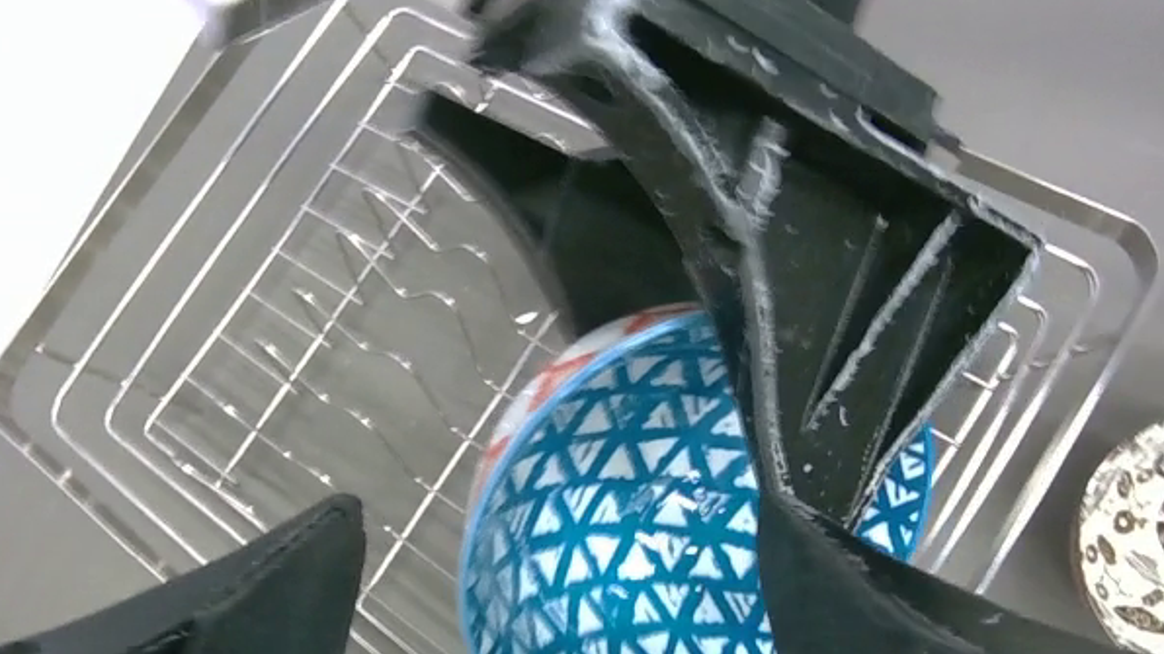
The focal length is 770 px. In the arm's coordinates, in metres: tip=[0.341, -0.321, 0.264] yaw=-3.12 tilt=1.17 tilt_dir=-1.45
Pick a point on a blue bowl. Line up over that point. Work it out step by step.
Blue bowl: pixel (616, 625)
Spot straight below the gripper: (607, 542)
Offset right in the picture ≈ 0.001 m
Offset up in the picture ≈ -0.020 m
Picture right, in the arm's axes = (cos(yaw), sin(yaw)) = (cos(-3.12), sin(-3.12)) = (-1.000, -0.022)
Picture up, in the arm's axes = (-sin(yaw), cos(yaw)) = (0.022, -1.000)
Move = offset right * picture right + offset up * picture up = 0.001 * (-1.000, -0.022) + (-0.020) * (0.022, -1.000) = (-0.001, 0.020) m
Goal = tip + move = (0.341, -0.321) + (-0.001, 0.020) = (0.340, -0.301) m
Distance to move = sqrt((-0.001)^2 + 0.020^2) = 0.02002 m
Lined up before moving (within 0.02 m)? 0.02002 >= 0.02, so no
